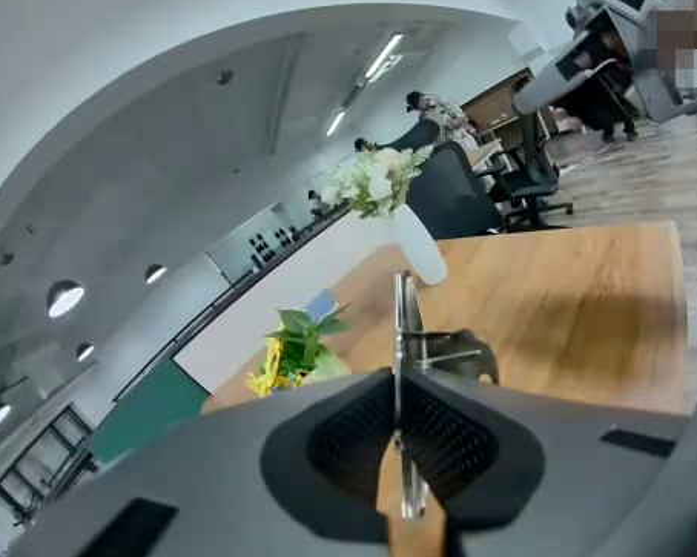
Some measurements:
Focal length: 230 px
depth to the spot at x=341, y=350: 55 cm
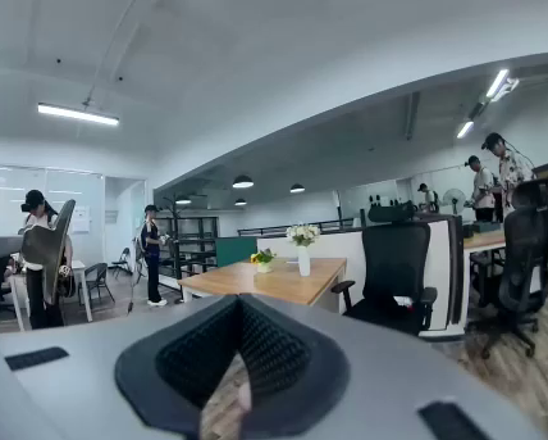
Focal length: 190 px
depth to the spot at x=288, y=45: 184 cm
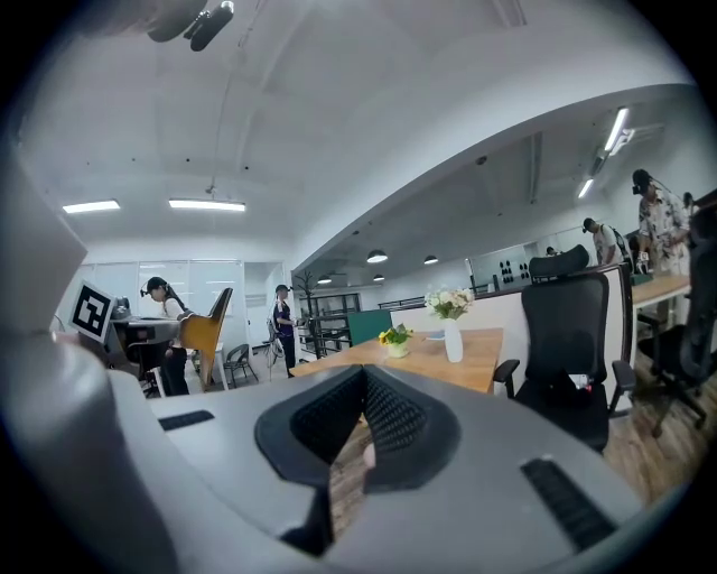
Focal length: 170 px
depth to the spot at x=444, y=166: 124 cm
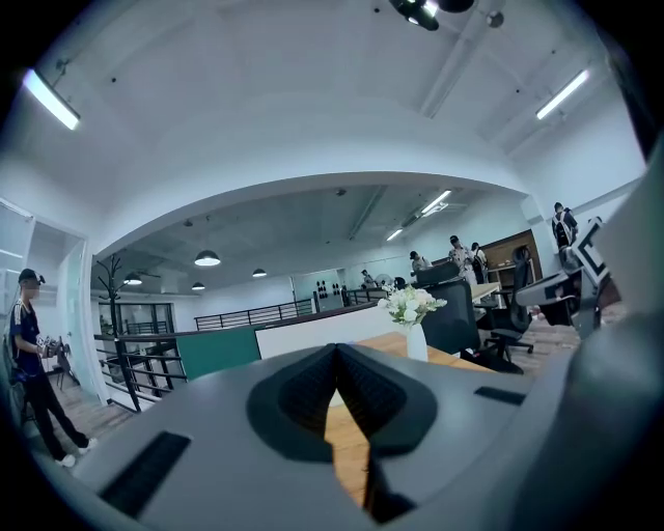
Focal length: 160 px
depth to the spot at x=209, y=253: 261 cm
